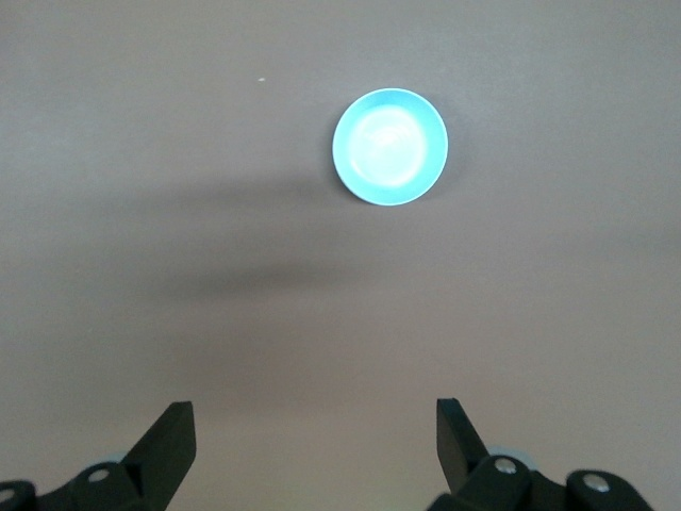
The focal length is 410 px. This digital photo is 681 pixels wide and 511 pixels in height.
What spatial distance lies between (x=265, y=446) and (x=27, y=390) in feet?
1.119

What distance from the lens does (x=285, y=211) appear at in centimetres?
49.6

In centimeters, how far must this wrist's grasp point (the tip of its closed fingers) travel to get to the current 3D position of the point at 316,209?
35.2

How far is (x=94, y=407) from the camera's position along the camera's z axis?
575 mm

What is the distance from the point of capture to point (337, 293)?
20.58 inches

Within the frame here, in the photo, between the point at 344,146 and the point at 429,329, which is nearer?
the point at 344,146

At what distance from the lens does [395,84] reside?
45.7 cm

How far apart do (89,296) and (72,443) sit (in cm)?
23.5

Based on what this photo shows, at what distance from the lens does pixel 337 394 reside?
0.561 metres

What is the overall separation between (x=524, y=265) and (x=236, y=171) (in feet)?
1.204

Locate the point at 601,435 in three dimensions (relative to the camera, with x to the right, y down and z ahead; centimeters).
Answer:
(36.2, 25.0, 57.0)

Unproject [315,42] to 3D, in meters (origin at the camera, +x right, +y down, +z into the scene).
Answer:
(-0.030, -0.234, 0.446)

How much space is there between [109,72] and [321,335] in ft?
1.303

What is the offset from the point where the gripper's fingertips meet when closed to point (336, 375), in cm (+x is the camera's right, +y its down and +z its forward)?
(0.2, 9.9, 38.9)

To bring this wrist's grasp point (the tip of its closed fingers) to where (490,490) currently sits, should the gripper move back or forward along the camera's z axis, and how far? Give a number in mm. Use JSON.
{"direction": "back", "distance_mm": 69}

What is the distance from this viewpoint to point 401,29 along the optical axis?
0.442 meters

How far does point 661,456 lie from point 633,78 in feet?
1.676

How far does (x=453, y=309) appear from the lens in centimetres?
52.5

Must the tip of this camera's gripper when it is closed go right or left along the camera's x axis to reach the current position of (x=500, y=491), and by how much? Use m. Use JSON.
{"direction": "right", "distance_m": 0.047}

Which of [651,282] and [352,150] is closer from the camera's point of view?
[352,150]

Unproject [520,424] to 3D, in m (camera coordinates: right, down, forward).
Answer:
(0.247, 0.232, 0.568)

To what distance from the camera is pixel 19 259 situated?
0.518m

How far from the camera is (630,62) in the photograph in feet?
1.460

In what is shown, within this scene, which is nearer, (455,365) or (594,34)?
(594,34)

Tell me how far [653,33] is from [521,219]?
234 mm
